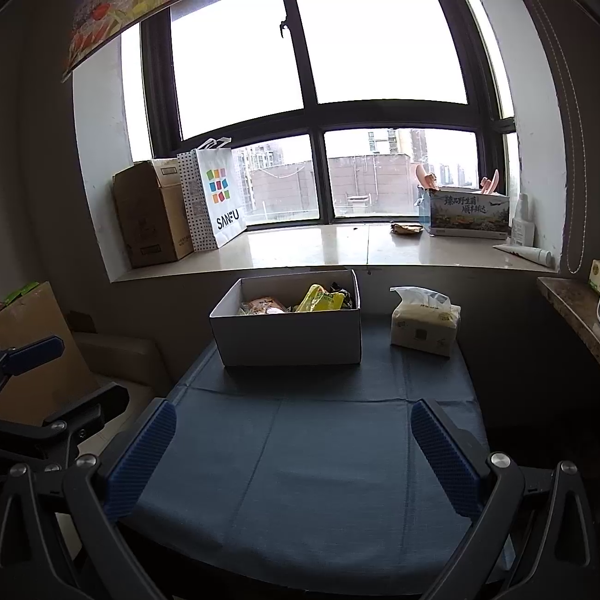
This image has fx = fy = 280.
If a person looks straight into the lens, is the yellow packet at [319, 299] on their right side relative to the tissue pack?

yes

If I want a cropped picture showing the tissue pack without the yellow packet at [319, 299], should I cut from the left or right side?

left

